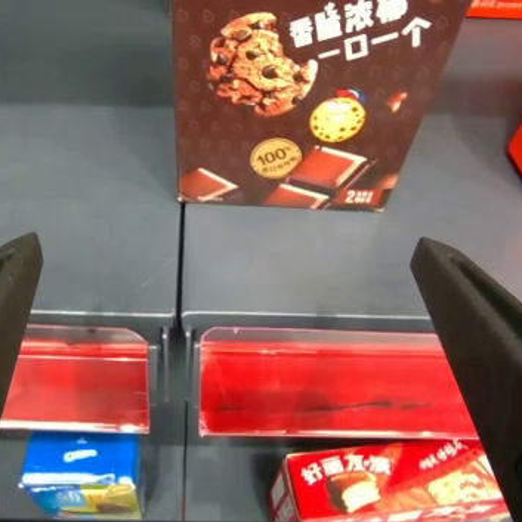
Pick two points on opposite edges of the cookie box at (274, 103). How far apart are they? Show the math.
True size ≈ 9.4 cm
Opposite edges: (175, 103), (430, 105)
Size in the image = √((430 - 175)² + (105 - 103)²) = 255 px
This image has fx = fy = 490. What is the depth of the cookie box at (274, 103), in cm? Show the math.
Depth = focal length × true size / size in the image = 490 × 9.4 / 255 = 18.1 cm
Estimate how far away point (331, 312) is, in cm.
18.6
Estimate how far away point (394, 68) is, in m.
0.167
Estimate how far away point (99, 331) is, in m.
0.179
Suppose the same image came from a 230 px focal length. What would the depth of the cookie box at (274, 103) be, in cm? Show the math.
Depth = focal length × true size / size in the image = 230 × 9.4 / 255 = 8.5 cm
